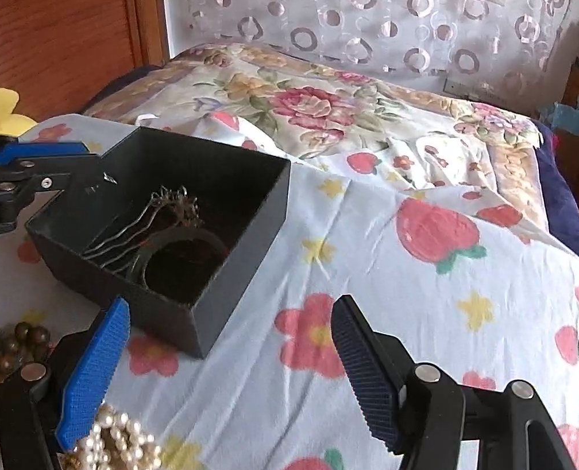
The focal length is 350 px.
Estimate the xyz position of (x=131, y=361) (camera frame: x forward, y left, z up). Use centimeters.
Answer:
(18.2, 8.9, -7.5)

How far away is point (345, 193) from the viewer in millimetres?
299

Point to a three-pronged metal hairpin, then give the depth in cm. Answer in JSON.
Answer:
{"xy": [140, 220], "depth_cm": 25.5}

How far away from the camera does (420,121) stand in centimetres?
99.8

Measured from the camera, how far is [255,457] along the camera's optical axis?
0.153 m

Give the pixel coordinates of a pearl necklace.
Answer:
[112,467]

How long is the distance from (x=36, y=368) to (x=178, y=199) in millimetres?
203

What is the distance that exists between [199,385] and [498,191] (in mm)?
845

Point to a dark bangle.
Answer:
(184,260)

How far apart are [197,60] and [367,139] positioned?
2.311ft

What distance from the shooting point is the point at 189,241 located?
226 millimetres

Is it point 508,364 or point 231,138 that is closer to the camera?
point 508,364

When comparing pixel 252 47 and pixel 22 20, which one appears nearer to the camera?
pixel 22 20

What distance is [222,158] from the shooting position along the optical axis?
242 millimetres

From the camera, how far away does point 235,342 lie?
19.9 centimetres

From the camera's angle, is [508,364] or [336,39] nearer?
[508,364]

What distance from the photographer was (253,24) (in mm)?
1816

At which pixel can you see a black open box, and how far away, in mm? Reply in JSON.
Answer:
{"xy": [244, 260], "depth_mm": 199}

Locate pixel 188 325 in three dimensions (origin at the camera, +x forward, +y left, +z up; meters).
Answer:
(0.158, 0.046, -0.043)

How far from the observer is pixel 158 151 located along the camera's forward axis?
0.840ft

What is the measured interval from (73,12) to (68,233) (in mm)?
995
